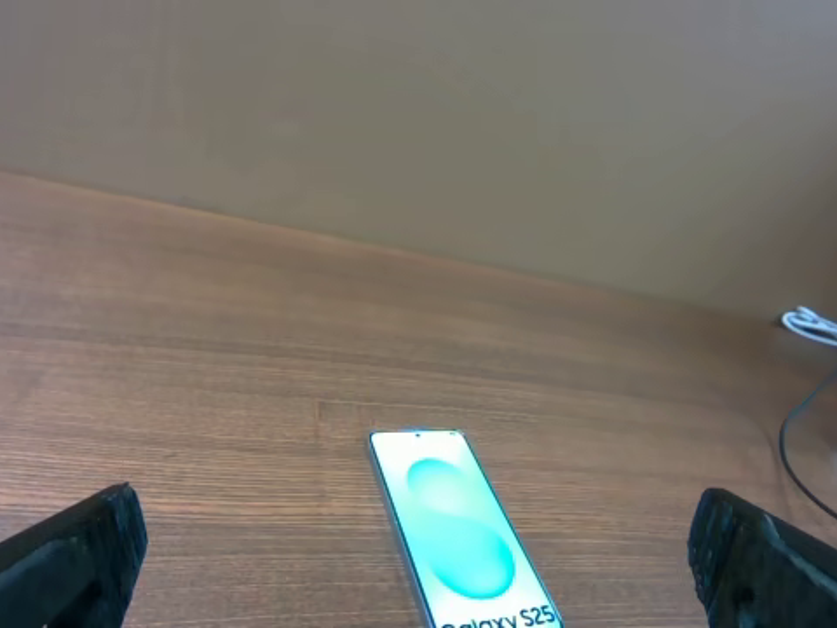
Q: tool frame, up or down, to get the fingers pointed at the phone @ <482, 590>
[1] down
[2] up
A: [1] down
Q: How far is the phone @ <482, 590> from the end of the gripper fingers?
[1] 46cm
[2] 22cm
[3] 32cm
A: [2] 22cm
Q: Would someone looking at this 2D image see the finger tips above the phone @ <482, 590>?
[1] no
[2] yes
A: [2] yes
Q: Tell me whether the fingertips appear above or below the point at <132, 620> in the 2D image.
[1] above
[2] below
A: [1] above
